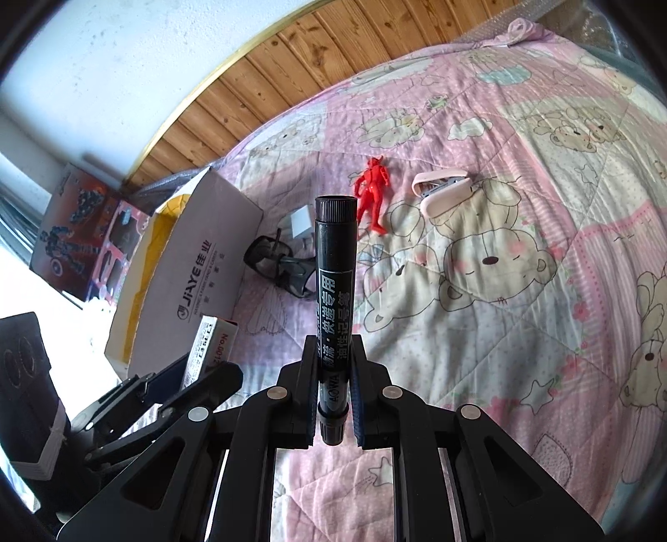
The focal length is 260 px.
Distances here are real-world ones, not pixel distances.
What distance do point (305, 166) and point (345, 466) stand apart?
1.345ft

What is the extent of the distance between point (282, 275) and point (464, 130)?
29.0 cm

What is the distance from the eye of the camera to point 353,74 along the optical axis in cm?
45.7

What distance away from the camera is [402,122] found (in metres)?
0.320

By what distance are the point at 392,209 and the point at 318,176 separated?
0.154 m

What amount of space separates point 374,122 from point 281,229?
0.228 metres

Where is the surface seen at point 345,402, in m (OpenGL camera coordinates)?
(0.007, -0.060, -0.113)

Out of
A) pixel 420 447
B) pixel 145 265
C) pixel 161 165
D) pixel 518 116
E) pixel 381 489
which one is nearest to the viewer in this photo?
pixel 420 447

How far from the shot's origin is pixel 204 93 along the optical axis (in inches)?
18.61

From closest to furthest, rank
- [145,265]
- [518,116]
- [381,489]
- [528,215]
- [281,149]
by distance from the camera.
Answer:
[381,489] < [528,215] < [518,116] < [145,265] < [281,149]

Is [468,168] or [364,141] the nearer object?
[468,168]

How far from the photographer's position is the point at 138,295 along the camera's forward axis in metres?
0.389

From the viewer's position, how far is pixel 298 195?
0.367 m

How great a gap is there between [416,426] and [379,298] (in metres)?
0.164

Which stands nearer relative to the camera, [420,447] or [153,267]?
[420,447]

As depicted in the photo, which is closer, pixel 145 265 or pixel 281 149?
pixel 145 265

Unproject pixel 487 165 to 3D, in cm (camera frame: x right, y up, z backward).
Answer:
(16.5, 11.7, -21.6)

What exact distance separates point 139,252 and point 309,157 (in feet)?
1.212

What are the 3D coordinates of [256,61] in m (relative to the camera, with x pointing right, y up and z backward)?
(-0.168, 0.492, -0.417)

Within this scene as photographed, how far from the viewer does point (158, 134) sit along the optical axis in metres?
0.556

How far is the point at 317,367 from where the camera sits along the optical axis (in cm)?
10.4

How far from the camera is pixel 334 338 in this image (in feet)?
0.312

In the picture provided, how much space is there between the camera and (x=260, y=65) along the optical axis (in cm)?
42.8
